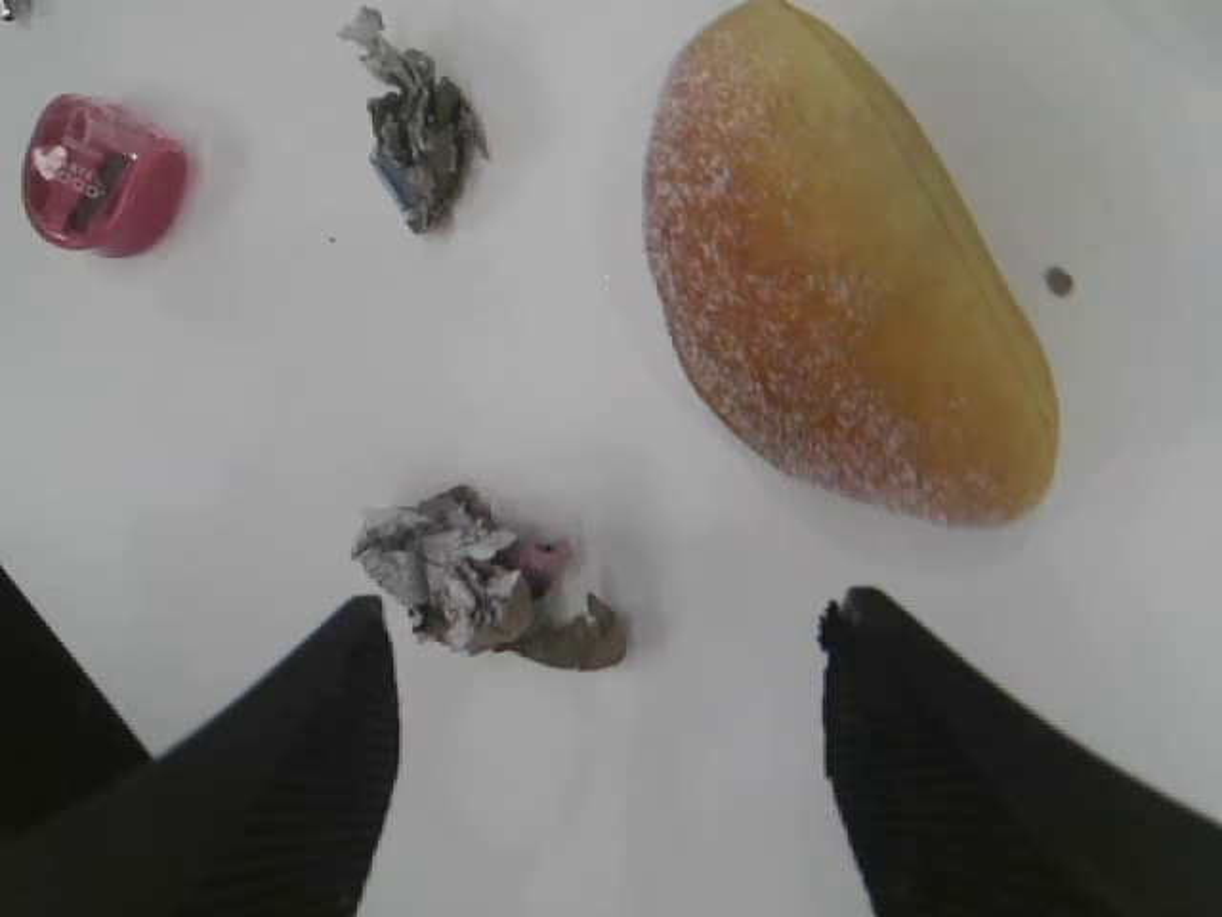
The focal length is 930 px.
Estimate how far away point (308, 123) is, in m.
0.256
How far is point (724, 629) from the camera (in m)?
0.235
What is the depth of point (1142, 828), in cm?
6.9
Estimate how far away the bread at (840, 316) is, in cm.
18.6
